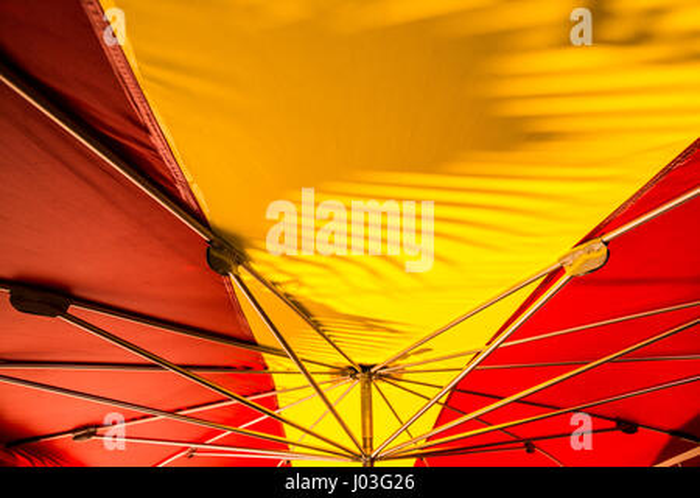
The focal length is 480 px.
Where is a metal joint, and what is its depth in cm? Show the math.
Position in the image: (38, 301)
Opposite edges: (10, 294), (69, 307)
Apparent span = sqrt((69 - 10)**2 + (307 - 294)**2) = 60 px
True span ~ 8.0 cm
Depth = focal length * true span / apparent span = 480 * 8.0 / 60 = 64.0 cm
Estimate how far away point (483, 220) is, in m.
0.630
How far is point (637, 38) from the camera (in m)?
0.432
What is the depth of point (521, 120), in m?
0.497
